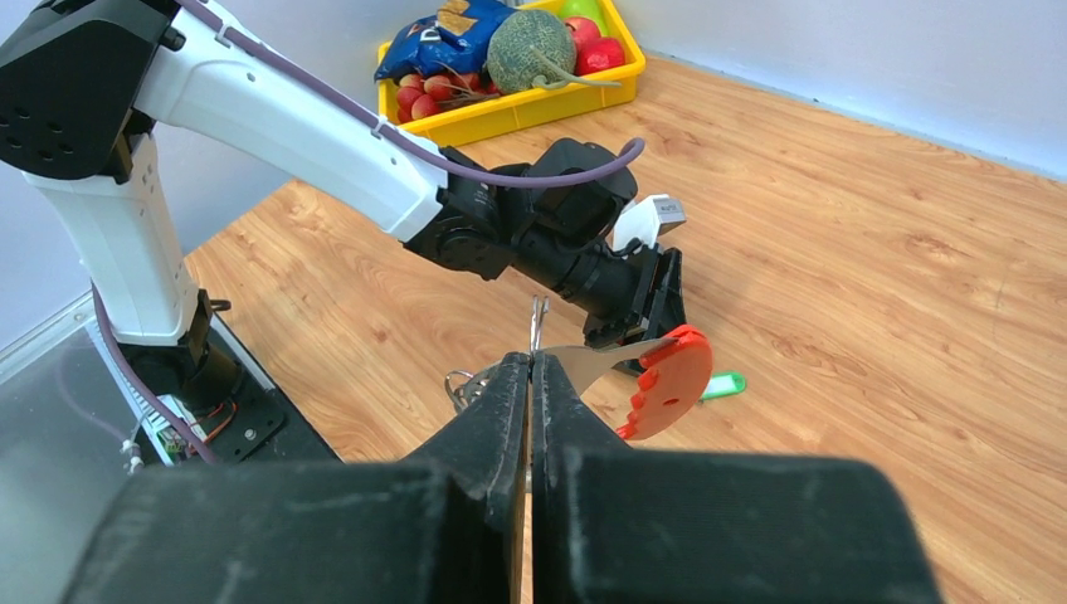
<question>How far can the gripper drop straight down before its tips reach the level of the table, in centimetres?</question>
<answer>The tips are 35.1 centimeters up.</answer>
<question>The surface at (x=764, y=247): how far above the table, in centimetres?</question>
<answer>Its height is 0.0 centimeters.</answer>
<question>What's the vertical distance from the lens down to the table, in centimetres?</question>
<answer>It's 48.0 centimeters up.</answer>
